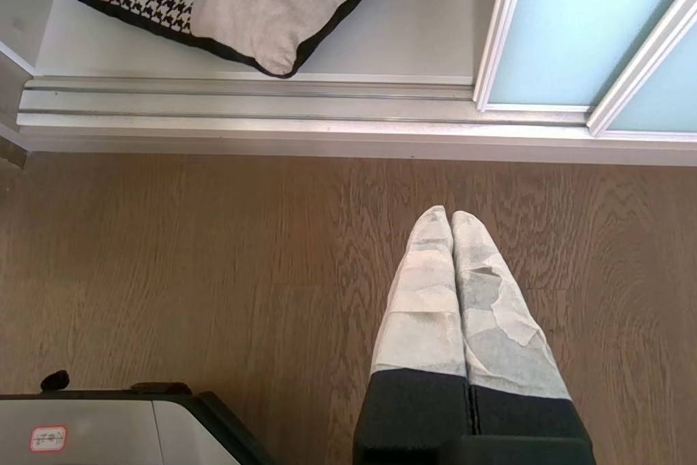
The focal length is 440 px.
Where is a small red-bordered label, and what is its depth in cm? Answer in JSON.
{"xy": [46, 435], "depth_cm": 41.8}
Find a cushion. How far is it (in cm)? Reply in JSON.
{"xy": [263, 33], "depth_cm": 60.8}
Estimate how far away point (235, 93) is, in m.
0.733
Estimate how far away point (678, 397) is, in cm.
69.9
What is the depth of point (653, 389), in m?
0.700
